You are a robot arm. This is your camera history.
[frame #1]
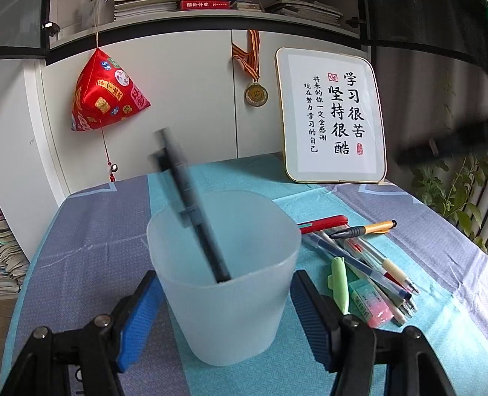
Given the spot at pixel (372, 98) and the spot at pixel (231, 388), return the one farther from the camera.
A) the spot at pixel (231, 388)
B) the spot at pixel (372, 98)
B
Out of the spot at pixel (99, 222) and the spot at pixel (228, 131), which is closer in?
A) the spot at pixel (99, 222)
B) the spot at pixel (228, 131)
A
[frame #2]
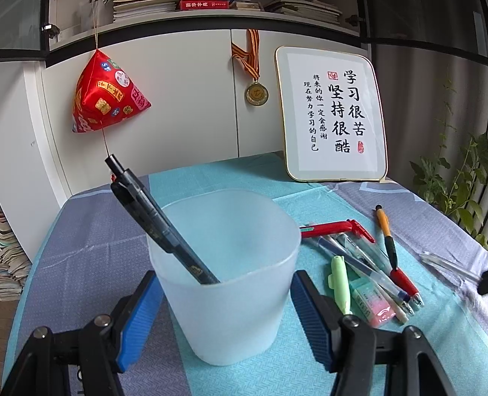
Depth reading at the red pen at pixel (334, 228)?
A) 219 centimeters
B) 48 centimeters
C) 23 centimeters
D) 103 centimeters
C
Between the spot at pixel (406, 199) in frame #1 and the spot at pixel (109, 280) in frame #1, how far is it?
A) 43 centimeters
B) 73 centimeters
A
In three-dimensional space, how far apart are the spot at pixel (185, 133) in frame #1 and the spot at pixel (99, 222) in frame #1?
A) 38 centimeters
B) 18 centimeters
A
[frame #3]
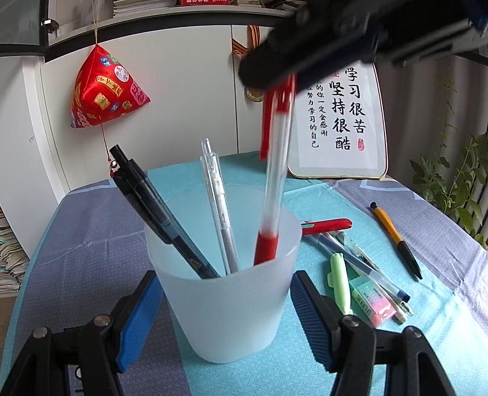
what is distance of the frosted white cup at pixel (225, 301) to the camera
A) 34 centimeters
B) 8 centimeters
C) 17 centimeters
B
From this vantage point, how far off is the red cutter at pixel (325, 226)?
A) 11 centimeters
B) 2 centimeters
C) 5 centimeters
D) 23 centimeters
D
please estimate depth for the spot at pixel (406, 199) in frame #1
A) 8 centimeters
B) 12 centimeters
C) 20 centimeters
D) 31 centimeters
D
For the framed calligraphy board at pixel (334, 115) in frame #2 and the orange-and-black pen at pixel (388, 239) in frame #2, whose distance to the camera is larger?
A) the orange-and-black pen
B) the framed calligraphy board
B
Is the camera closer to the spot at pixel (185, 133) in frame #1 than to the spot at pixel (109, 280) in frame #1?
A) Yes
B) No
B
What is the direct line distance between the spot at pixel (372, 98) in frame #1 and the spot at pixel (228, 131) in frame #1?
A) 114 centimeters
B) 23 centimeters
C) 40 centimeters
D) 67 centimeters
C
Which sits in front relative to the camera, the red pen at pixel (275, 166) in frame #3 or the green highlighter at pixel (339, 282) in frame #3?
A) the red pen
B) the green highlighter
A
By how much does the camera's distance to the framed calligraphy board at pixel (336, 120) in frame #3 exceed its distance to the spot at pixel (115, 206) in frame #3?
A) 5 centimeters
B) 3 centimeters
A
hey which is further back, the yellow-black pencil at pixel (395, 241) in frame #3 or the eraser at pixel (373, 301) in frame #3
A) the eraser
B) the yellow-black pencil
B
